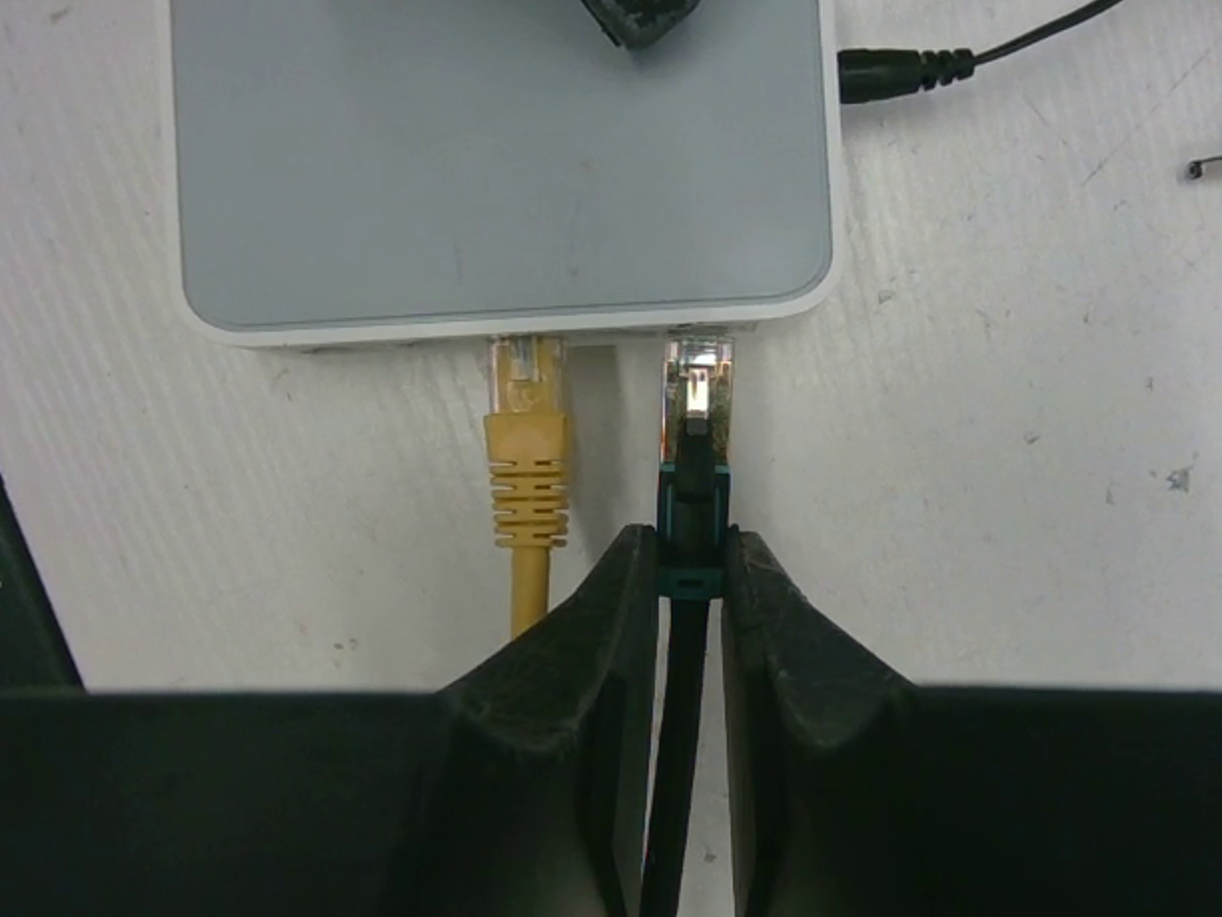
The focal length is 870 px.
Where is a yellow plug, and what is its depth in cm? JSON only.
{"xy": [528, 424], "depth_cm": 13.8}
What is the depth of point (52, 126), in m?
0.156
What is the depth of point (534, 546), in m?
0.141
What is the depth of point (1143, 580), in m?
0.172
